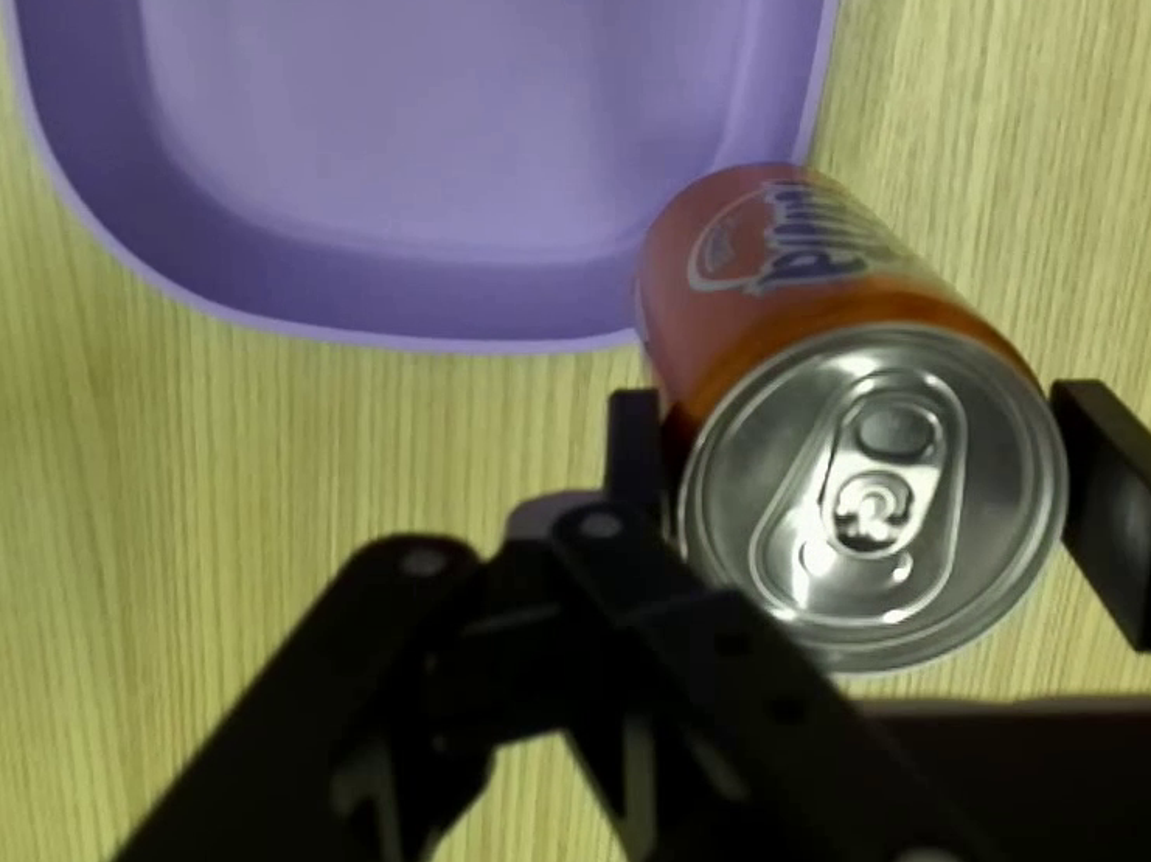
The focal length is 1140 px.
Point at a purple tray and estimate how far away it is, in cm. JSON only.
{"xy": [395, 62], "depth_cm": 28.4}
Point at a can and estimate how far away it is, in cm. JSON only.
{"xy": [864, 438], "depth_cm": 15.4}
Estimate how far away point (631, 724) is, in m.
0.104
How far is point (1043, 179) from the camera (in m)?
0.298
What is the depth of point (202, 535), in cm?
33.1
